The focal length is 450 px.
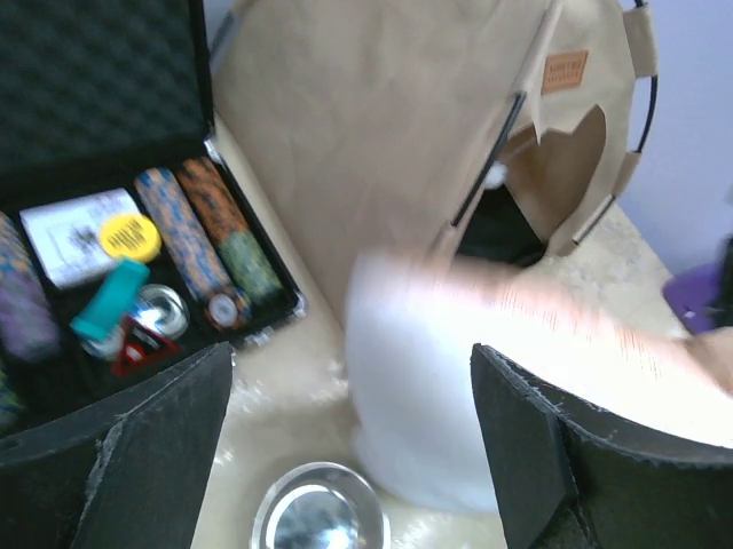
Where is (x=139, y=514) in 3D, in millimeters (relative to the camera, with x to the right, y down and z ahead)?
(-46, 46, 87)

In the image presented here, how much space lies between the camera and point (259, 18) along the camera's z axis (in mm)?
449

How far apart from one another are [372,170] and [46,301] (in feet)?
0.97

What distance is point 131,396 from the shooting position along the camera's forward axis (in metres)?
0.10

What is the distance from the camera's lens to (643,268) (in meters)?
0.76

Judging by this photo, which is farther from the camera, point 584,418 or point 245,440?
point 245,440

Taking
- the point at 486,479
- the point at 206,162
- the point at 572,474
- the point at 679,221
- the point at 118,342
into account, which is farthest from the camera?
the point at 679,221

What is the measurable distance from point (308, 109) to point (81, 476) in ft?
1.35

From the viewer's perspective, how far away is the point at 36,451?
65mm

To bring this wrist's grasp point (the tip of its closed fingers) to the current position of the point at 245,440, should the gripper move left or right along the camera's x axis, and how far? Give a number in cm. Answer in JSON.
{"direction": "left", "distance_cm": 11.1}

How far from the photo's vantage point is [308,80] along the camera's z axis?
42.4cm

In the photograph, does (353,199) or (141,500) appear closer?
(141,500)

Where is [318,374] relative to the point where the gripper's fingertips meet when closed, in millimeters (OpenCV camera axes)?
(-49, 76, 319)

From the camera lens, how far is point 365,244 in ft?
1.35

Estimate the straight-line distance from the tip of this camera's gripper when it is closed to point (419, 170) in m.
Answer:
0.24

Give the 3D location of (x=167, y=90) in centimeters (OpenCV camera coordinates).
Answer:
(-20.1, -18.3, 43.2)

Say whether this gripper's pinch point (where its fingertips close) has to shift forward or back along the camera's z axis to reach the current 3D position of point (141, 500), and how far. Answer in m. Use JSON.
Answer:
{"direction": "back", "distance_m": 0.061}

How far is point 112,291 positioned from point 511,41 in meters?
0.38

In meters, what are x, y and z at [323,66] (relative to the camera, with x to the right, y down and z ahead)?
(-0.046, -0.195, 0.410)

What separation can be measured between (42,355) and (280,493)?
23.2cm

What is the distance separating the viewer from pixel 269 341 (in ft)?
1.51

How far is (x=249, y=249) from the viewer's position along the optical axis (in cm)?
44.6

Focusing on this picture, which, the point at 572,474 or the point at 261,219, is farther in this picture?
the point at 261,219

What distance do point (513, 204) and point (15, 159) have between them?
1.954 feet

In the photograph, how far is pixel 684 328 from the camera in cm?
73.6

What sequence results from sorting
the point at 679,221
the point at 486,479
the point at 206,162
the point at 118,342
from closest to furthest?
the point at 486,479 → the point at 118,342 → the point at 206,162 → the point at 679,221

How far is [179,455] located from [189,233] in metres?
0.36
